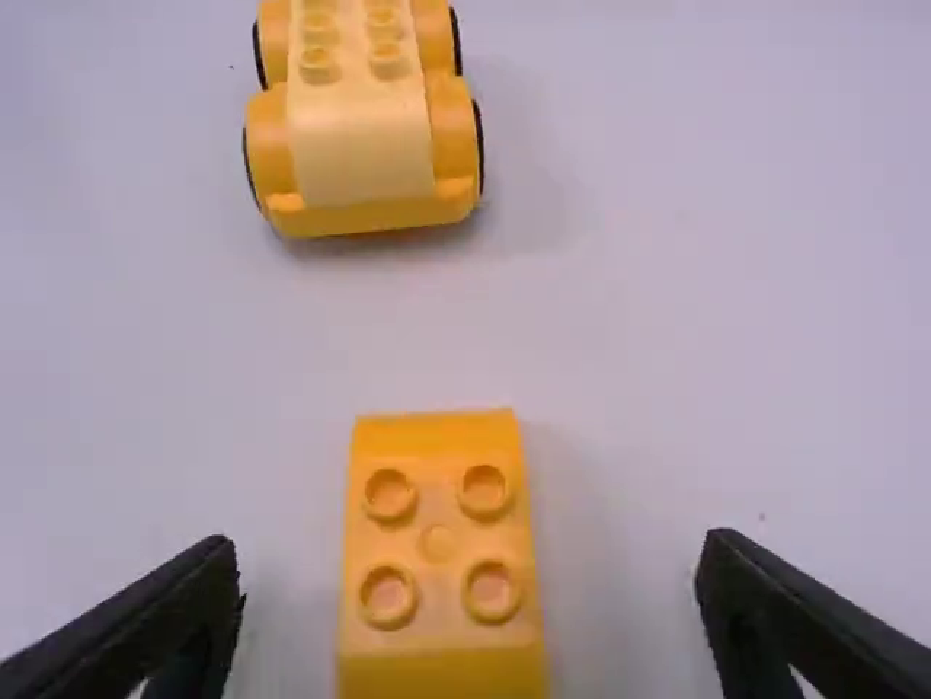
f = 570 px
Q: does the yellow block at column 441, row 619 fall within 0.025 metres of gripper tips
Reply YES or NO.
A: YES
